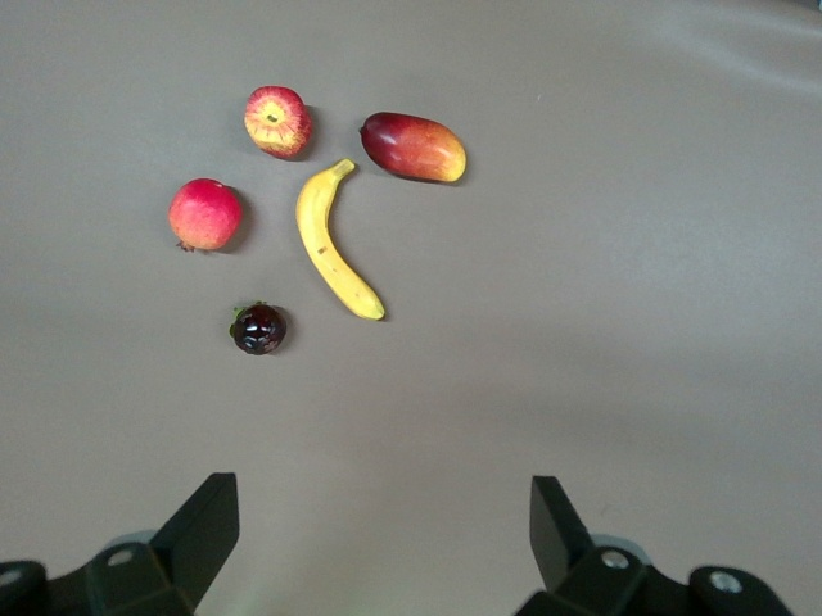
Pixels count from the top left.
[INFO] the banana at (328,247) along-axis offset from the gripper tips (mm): 416
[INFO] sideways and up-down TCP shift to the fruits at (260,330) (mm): 169 left; 7 up
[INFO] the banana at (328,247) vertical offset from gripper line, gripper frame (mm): 102 up
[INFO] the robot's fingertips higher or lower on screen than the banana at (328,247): lower
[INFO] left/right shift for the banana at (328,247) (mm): 90 left
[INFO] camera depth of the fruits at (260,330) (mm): 573
